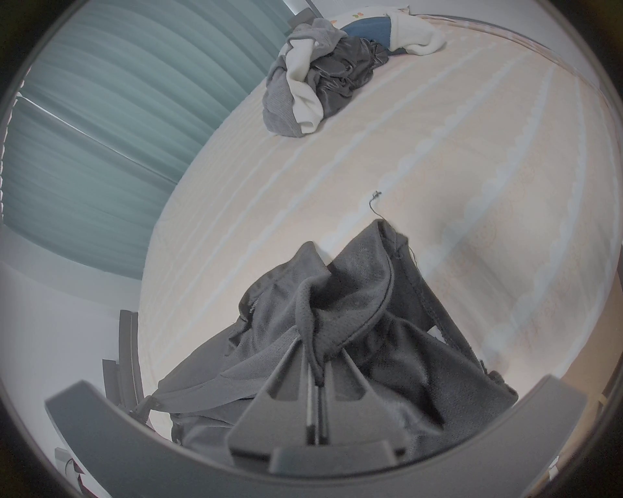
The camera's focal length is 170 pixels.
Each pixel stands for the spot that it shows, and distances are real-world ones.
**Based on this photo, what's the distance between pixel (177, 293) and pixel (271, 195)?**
roughly 14.3 inches

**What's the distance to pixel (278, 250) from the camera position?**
7.8 inches or so.

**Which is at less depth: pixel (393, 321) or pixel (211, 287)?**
Pixel (393, 321), I think.

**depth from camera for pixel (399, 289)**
4.3 inches, roughly.

